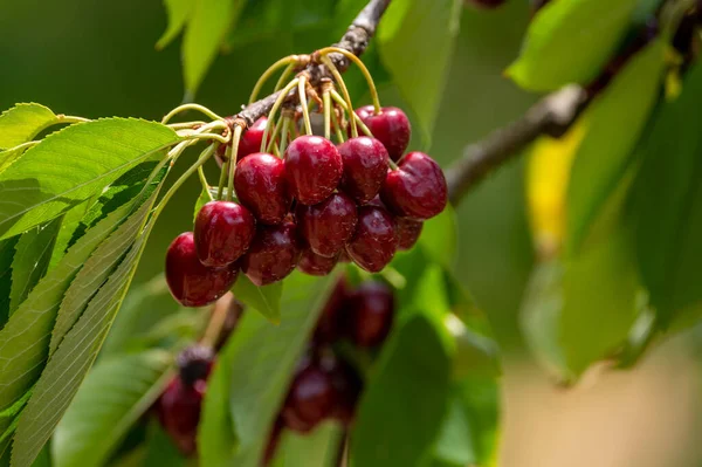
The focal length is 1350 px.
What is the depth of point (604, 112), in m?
0.598
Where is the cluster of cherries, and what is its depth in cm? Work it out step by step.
Pixel: (309, 208)
Edges: (166, 267), (433, 162)
Size in pixels = sqrt((433 - 166)^2 + (267 - 162)^2) = 287 px
Real size ≈ 9.4 cm
Distance from the camera = focal length * real size / size in pixels = 1350 * 9.4 / 287 = 44.2 cm
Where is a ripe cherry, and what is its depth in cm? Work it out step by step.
Pixel: (195, 274)
Edges: (167, 251), (220, 296)
Size in pixels = sqrt((220 - 167)^2 + (296 - 251)^2) = 70 px
Real size ≈ 2.3 cm
Distance from the camera = focal length * real size / size in pixels = 1350 * 2.3 / 70 = 44.4 cm
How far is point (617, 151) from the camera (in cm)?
60.6
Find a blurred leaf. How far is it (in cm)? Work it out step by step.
Pixel: (611, 138)
Edges: (566, 251), (658, 40)
Size in pixels = sqrt((658 - 566)^2 + (251 - 40)^2) = 230 px
Real size ≈ 10.2 cm
Distance from the camera = focal length * real size / size in pixels = 1350 * 10.2 / 230 = 59.9 cm
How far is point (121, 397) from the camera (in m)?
0.652
